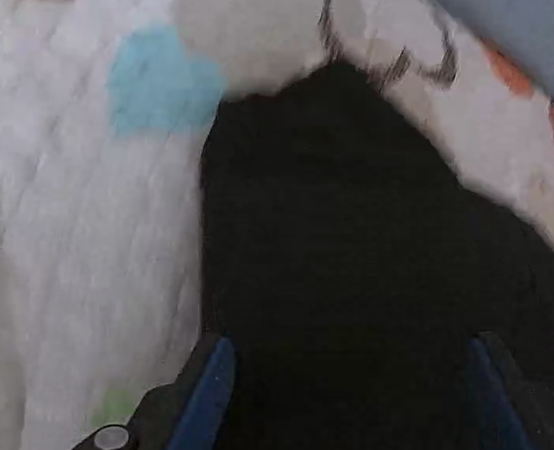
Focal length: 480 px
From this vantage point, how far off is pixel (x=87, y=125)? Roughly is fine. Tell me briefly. Pixel (x=87, y=125) lies at roughly 17 cm from the camera.
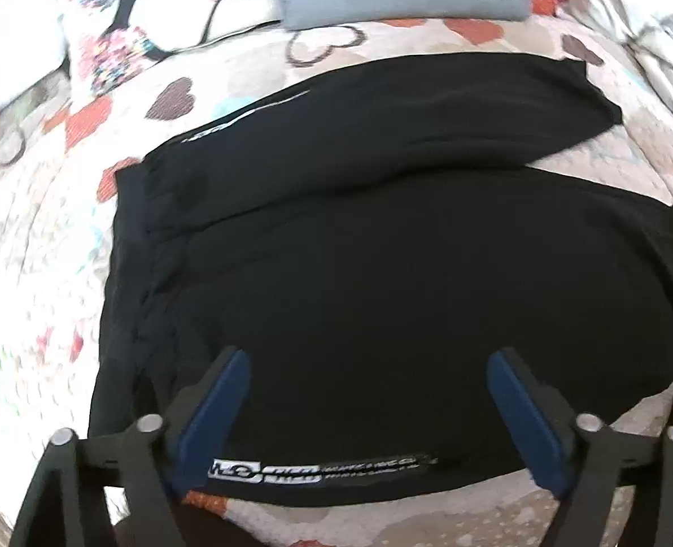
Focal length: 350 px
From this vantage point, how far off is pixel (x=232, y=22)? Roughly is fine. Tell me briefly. Pixel (x=232, y=22) lies at roughly 37 cm from the camera.
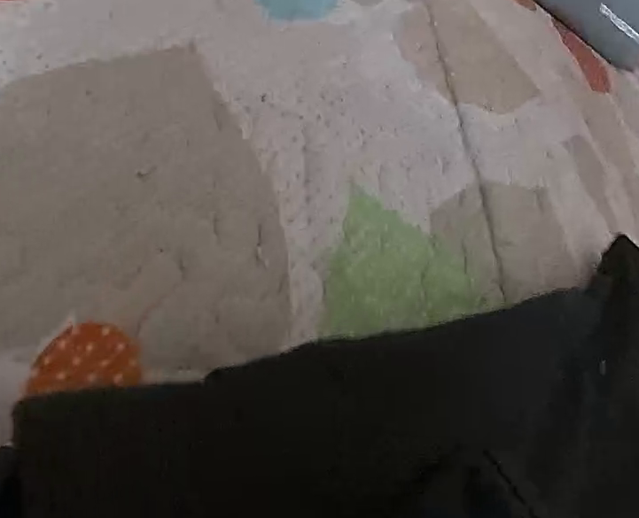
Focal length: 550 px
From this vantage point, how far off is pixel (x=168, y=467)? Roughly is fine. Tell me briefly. Pixel (x=168, y=467) lies at roughly 11 cm from the camera.
